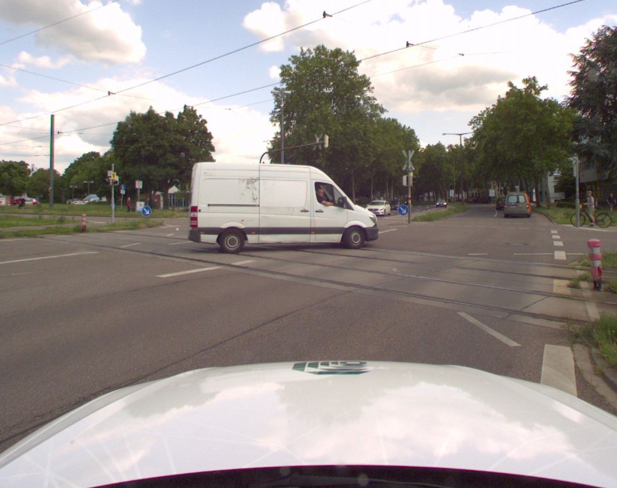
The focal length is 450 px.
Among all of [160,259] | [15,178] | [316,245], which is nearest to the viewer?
[160,259]

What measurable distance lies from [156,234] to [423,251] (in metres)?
12.3

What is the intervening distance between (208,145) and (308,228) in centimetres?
4683

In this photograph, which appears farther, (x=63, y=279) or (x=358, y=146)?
(x=358, y=146)

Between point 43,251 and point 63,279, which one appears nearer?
point 63,279

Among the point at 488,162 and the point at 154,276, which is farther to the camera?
the point at 488,162

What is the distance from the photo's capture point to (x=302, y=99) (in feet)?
153

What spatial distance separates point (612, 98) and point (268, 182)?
41605 millimetres

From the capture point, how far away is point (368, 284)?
26.6 ft

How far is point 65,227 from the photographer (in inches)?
1027

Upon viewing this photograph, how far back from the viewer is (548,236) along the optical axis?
16.8 metres

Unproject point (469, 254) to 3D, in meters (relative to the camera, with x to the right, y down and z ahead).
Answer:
(4.30, 0.25, 12.09)

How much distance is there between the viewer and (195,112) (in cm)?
5738

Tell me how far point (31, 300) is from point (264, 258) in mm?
5602

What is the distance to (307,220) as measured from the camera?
44.0ft

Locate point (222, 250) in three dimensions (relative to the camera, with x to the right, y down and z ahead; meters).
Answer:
(-2.41, 0.14, 12.92)

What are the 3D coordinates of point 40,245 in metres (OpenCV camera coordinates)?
(-9.15, -0.02, 15.90)

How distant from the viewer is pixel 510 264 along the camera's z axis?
10.3 meters

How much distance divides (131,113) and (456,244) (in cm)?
4881

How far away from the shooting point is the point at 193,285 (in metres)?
8.02

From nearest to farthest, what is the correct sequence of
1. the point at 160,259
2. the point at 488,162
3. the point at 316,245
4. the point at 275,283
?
1. the point at 275,283
2. the point at 160,259
3. the point at 316,245
4. the point at 488,162

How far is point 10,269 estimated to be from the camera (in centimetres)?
1003

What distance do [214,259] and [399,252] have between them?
4985 mm
